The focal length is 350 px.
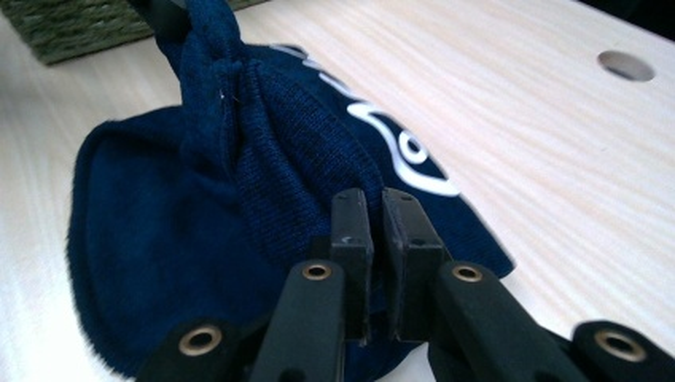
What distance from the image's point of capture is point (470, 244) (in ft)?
0.537

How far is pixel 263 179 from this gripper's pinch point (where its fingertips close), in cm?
3.7

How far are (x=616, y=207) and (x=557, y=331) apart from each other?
106 mm

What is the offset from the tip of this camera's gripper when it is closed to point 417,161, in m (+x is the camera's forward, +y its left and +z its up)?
(0.065, -0.033, 0.024)

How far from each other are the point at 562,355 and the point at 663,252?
235 millimetres

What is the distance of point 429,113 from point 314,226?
19.5 cm

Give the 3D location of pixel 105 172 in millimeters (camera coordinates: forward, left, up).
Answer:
(216, 145, 12)

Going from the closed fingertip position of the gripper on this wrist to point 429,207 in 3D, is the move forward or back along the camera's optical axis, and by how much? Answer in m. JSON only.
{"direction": "forward", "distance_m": 0.056}

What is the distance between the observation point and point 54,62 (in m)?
0.291

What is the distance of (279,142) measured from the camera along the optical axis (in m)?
0.122

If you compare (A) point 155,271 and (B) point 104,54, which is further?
(B) point 104,54

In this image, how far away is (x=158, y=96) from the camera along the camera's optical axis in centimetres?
27.1

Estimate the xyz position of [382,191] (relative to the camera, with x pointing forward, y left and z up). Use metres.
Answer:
(0.114, -0.015, 0.000)

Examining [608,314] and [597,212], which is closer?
[608,314]

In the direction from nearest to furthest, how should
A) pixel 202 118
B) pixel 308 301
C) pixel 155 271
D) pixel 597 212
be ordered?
pixel 308 301, pixel 202 118, pixel 155 271, pixel 597 212

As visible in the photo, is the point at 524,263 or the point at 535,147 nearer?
the point at 524,263

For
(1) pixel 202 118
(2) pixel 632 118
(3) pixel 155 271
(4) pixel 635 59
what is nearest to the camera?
(1) pixel 202 118

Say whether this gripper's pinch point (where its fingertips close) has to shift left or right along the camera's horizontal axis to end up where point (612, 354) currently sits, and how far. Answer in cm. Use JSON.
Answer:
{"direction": "right", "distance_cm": 3.2}

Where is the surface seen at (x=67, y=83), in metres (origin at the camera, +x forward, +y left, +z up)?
(0.277, 0.217, 0.088)

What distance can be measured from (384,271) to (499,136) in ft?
0.699

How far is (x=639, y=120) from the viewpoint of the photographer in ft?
0.920

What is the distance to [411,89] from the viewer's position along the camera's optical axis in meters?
0.288

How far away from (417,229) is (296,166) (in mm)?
54

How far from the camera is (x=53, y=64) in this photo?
28.9cm

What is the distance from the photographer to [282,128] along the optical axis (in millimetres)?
122

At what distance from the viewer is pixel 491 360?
1.88 inches

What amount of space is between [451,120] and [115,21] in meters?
0.294
